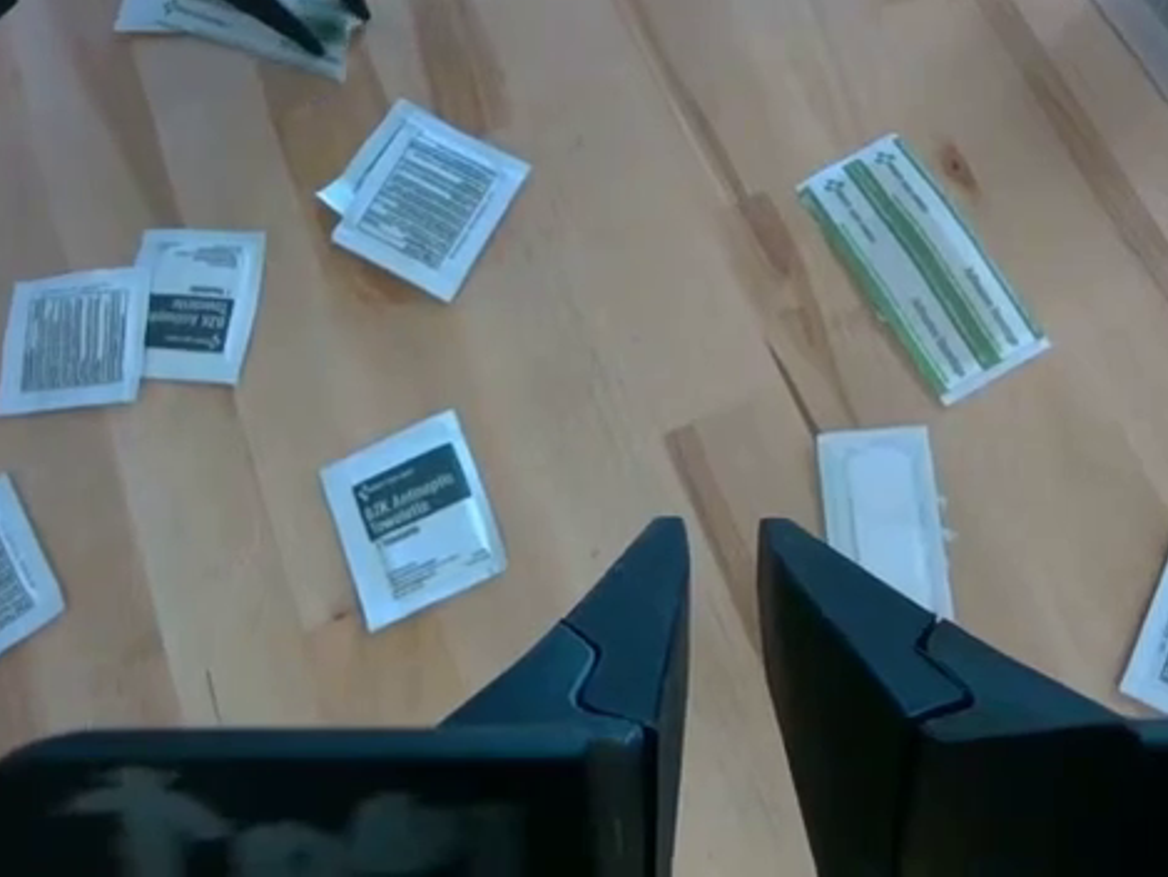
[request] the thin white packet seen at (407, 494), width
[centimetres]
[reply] 4.9 centimetres.
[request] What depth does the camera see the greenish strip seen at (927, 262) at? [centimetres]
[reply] 26.3 centimetres.
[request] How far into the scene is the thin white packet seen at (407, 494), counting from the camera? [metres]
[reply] 0.264 metres.
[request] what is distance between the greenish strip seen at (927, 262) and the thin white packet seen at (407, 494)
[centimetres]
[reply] 18.6 centimetres.
